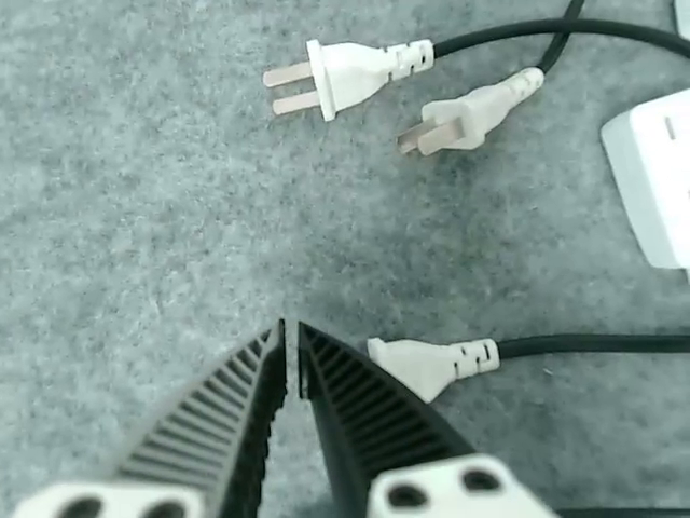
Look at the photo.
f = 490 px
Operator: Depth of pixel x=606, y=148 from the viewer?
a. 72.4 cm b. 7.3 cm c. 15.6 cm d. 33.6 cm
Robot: c
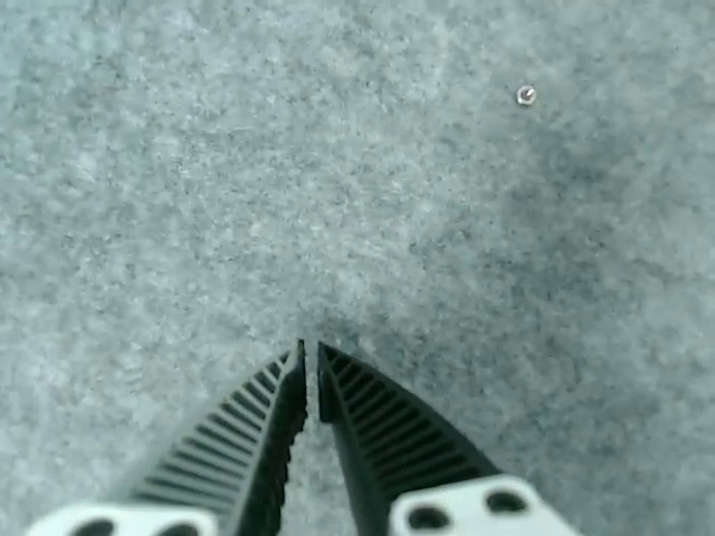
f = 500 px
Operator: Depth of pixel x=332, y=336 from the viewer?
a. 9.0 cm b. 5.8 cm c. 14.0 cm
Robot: c
